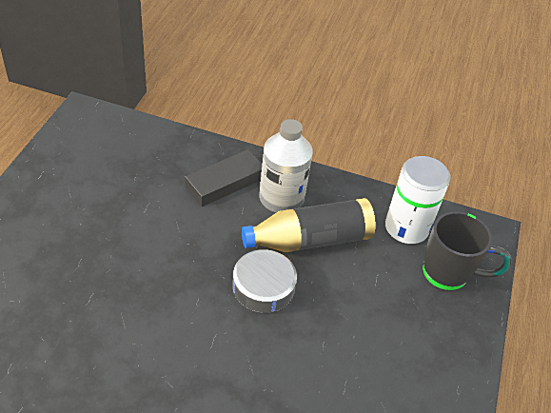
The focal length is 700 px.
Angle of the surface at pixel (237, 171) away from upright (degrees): 90 deg
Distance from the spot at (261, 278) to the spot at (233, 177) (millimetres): 197 millimeters
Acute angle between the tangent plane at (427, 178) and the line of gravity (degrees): 90 deg
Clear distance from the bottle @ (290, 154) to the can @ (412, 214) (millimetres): 125 millimeters
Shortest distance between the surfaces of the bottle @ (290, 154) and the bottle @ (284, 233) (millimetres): 27 millimeters
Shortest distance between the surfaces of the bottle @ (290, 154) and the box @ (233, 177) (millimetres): 9 millimeters
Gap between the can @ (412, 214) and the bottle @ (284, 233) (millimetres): 33 millimeters
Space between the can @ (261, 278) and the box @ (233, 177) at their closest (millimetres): 127 millimeters
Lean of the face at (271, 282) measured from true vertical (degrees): 90 deg
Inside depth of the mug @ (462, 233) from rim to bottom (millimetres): 80 millimeters
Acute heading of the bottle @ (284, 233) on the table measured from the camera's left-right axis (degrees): 15 deg
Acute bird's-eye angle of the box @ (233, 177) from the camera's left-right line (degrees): 36 deg
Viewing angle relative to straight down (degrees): 42 deg
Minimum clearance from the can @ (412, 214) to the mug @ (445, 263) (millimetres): 20 millimeters
